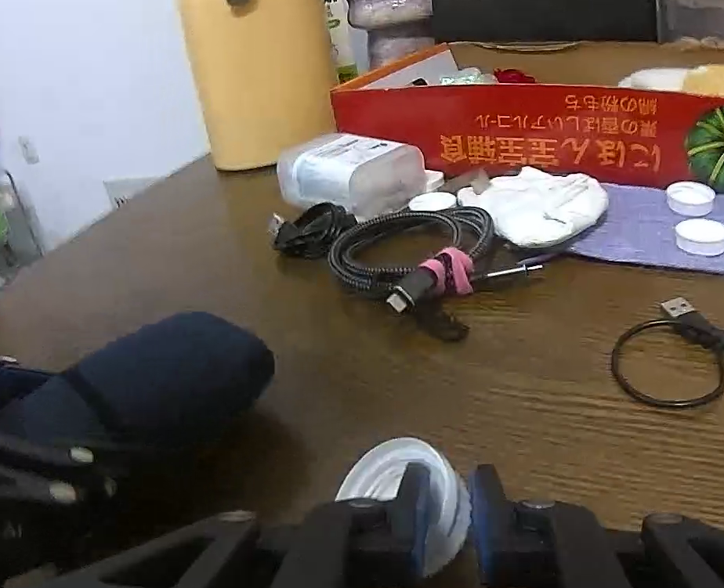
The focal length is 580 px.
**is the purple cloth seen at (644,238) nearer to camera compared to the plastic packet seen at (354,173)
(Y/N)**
Y

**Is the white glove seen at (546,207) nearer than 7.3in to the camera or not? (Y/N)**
N

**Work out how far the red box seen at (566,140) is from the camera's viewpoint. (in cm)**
35.0

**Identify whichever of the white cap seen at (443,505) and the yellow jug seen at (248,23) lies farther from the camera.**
yellow jug

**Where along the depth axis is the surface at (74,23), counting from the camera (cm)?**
111.2

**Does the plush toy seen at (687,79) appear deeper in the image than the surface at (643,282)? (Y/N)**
Y

